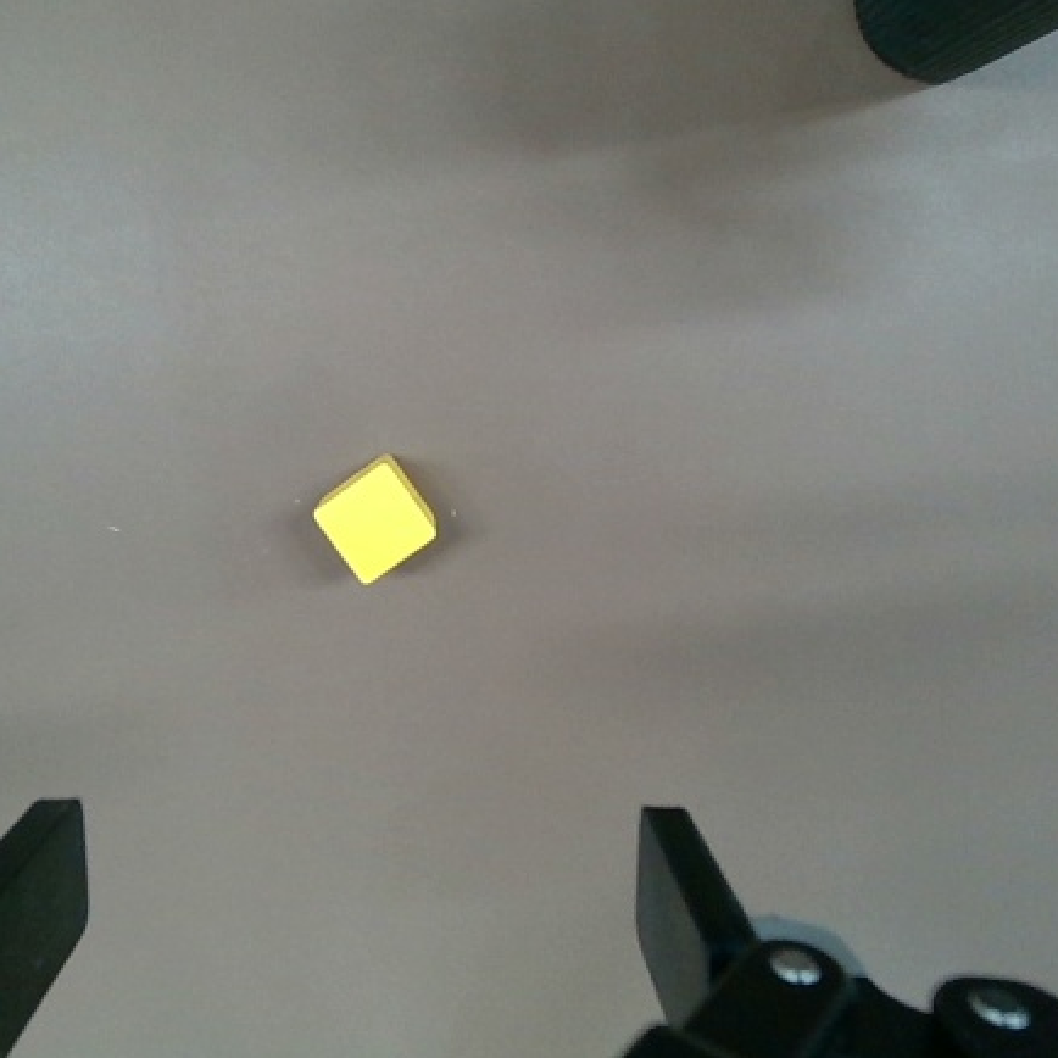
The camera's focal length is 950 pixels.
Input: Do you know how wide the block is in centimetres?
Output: 5.5 cm
